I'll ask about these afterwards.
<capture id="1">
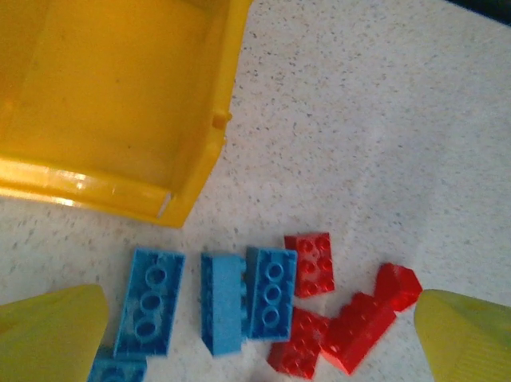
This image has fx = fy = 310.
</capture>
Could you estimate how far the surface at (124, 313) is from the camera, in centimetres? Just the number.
18
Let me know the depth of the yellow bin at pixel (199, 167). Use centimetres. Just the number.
16
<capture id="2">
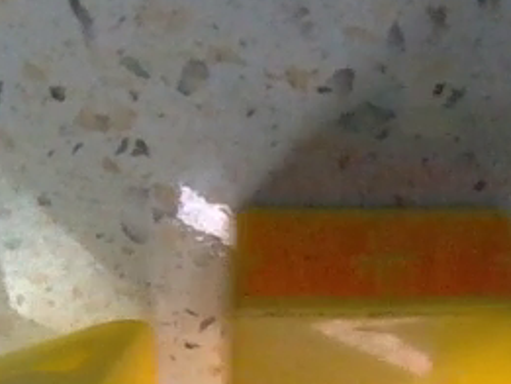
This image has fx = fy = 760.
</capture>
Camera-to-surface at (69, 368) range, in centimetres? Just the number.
8
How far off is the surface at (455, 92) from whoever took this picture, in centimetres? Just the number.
8
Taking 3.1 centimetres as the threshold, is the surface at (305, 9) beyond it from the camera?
Yep.
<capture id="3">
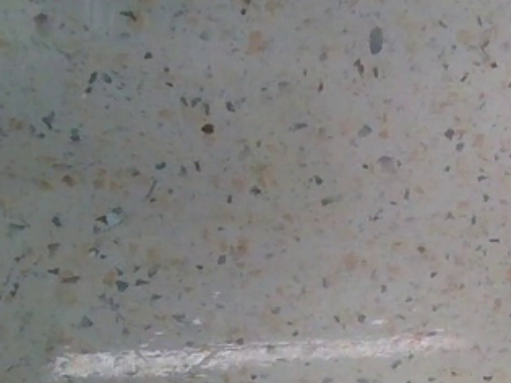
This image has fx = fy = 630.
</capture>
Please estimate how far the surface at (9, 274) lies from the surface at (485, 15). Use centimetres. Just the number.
12
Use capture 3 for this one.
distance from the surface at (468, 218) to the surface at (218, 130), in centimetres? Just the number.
7
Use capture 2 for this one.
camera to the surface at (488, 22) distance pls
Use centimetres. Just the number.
7
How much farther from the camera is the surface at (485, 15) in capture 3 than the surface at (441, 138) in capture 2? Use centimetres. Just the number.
6
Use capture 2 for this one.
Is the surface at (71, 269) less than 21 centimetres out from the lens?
Yep.
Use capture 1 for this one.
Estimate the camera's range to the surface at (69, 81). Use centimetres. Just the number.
20
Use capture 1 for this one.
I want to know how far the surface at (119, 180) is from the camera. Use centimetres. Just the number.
17
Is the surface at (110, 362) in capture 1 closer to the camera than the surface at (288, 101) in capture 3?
Nope.
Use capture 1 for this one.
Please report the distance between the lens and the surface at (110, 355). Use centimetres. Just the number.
18
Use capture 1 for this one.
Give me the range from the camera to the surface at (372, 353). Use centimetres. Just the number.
28
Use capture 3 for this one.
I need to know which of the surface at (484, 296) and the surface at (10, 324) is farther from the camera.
surface at (484, 296)
